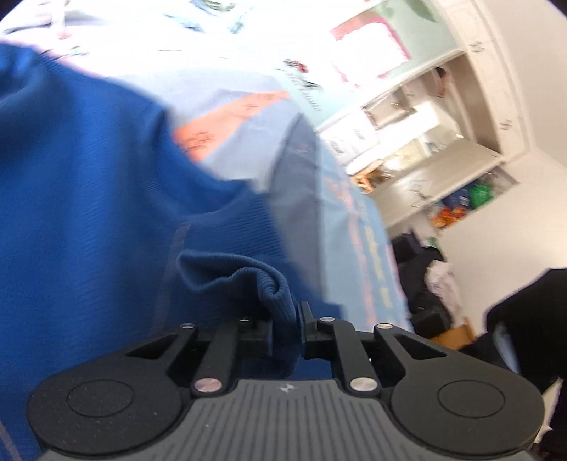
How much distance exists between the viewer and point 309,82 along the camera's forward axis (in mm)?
1856

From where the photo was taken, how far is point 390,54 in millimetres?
1629

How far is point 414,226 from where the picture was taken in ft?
7.629

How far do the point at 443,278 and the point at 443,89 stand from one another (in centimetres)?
181.9

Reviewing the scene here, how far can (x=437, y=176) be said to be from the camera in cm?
243.9

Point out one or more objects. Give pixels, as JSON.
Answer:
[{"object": "blue knit sweater", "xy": [89, 212]}, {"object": "light blue bed cover", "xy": [354, 230]}]

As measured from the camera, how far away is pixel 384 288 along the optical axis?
0.742m

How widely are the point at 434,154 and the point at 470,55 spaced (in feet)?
4.752

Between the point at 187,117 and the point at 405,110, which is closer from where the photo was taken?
the point at 187,117

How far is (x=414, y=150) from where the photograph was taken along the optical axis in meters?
4.664

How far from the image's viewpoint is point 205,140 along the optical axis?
31.1 centimetres

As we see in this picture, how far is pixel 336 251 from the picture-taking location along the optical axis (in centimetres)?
52.1

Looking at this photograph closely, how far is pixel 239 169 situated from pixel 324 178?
48.8cm

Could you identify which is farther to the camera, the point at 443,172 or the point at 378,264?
the point at 443,172

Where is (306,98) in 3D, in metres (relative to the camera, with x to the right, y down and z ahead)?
(0.160, -1.210, 1.941)

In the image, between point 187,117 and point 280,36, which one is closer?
point 187,117

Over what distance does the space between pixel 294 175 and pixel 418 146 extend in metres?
5.125

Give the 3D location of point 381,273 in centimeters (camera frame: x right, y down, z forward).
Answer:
(29.7, 8.6, 80.5)
